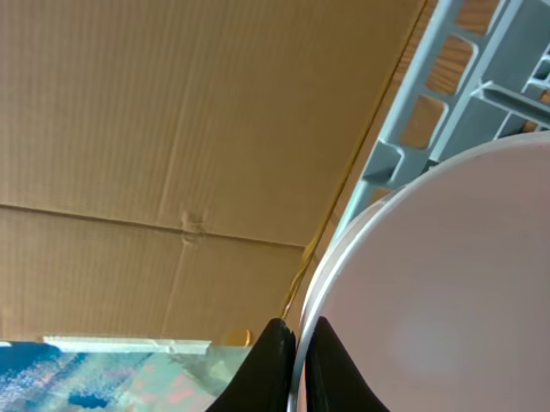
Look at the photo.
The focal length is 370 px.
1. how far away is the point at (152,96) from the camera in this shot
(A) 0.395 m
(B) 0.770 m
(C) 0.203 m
(A) 0.395 m
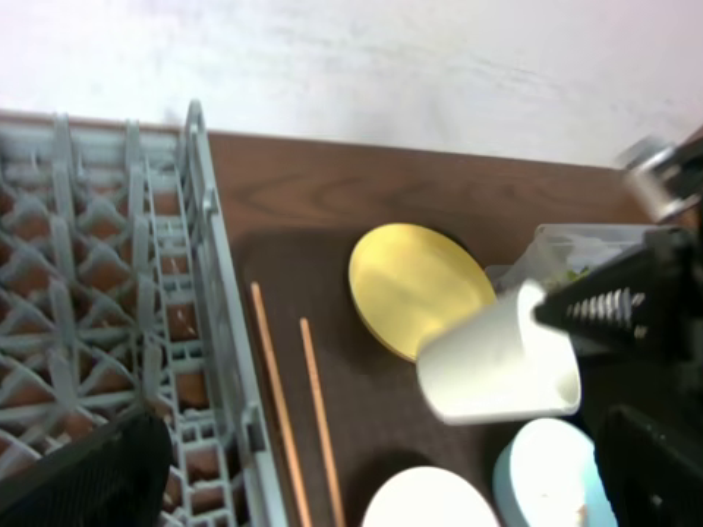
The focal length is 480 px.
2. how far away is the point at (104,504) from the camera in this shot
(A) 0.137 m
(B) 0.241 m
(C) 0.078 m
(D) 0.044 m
(C) 0.078 m
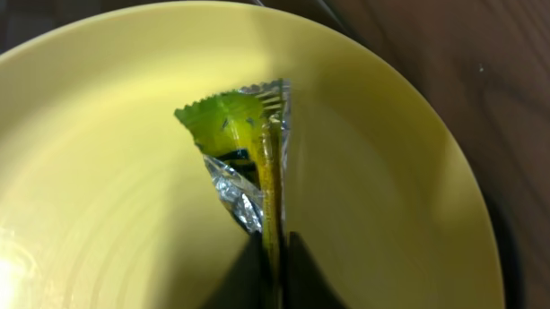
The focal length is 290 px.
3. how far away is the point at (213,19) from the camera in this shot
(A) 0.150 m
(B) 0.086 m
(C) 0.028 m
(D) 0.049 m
(B) 0.086 m
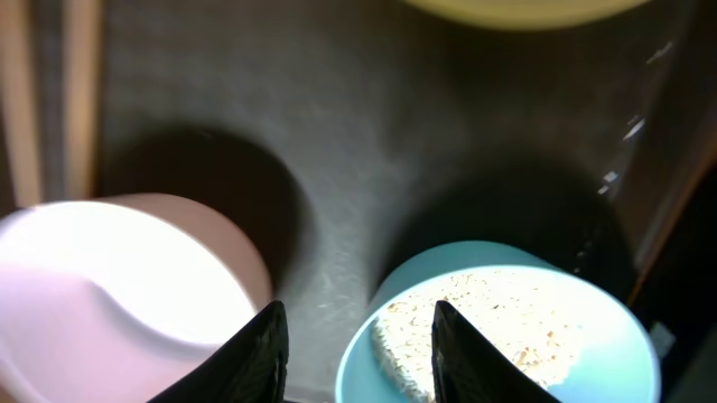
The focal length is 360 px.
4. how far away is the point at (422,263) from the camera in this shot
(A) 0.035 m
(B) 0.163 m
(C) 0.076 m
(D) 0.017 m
(B) 0.163 m
